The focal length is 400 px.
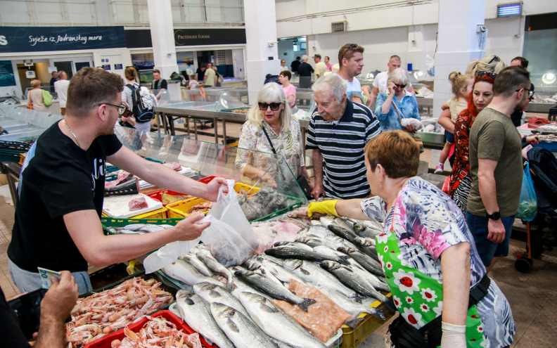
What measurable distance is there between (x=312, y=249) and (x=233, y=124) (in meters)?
11.2

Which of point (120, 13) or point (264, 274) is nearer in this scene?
point (264, 274)

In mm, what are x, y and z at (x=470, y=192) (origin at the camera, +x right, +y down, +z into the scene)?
(1390, 132, 2867)

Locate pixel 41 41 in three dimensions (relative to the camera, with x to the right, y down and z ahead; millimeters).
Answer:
(-10097, -5624, 16875)

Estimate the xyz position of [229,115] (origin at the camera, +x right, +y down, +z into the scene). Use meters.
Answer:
(-1.03, -1.23, 8.35)

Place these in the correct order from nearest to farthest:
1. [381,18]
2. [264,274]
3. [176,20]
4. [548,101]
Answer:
[264,274] < [548,101] < [381,18] < [176,20]

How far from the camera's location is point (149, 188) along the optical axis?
3676mm

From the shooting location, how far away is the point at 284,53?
1052 inches

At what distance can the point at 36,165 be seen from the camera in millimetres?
1688

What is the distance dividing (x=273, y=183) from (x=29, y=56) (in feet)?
60.0

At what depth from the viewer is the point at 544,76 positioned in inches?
412

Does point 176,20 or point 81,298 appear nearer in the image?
point 81,298

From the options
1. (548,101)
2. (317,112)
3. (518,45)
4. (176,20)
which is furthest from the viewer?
(176,20)

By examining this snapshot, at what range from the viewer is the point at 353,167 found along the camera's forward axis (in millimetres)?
3312

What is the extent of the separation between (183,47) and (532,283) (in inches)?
801

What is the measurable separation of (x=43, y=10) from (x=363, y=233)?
21.8m

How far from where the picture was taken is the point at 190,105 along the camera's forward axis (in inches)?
398

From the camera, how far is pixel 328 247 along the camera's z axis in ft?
7.00

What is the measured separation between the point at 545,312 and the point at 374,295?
7.81ft

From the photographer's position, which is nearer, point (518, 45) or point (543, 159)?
point (543, 159)

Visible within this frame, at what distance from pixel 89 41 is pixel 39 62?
242 centimetres

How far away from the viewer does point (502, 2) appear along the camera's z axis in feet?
47.8

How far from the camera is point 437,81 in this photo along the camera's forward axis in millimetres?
7551
